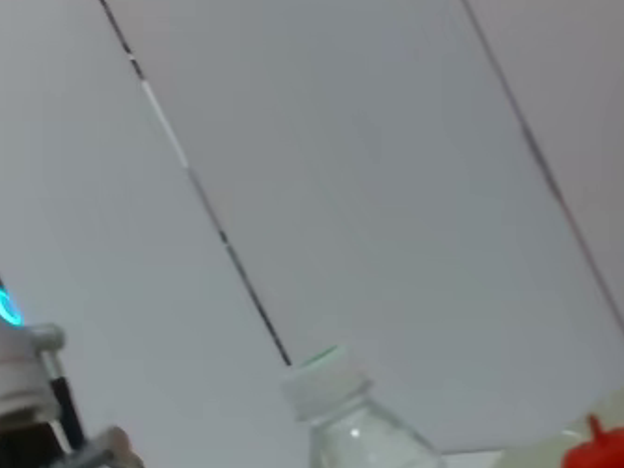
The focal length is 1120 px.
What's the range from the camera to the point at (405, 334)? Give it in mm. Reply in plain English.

The estimated depth of the point at (405, 334) from the camera is 872 mm.

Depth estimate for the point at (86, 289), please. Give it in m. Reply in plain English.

From the lens, the point at (86, 289) is about 0.954 m away.

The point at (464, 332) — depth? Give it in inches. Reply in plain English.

The distance between the lens and the point at (464, 332) is 32.1 in.

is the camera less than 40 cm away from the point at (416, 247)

No.

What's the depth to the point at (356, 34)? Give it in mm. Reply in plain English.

In camera coordinates, the point at (356, 34) has a depth of 770 mm.

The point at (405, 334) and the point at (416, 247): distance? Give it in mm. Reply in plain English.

The Euclidean distance from the point at (405, 334) to the point at (416, 247) measures 88 mm.

